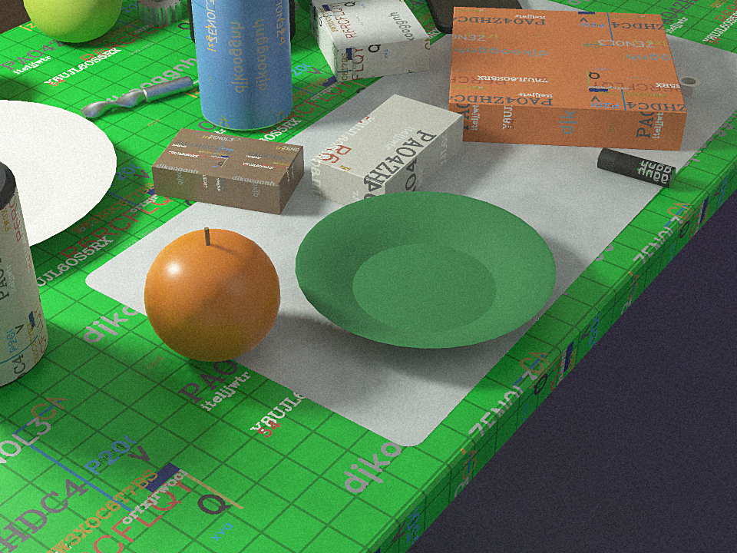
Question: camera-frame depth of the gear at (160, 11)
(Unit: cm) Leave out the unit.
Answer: 96.6

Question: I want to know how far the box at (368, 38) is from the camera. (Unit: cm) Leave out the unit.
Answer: 89.4

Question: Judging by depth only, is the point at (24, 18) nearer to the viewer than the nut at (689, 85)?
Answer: no

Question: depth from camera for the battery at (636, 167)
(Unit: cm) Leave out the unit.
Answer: 78.3

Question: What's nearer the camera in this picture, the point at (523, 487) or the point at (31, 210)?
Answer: point at (31, 210)

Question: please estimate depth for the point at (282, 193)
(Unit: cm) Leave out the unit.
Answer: 75.2

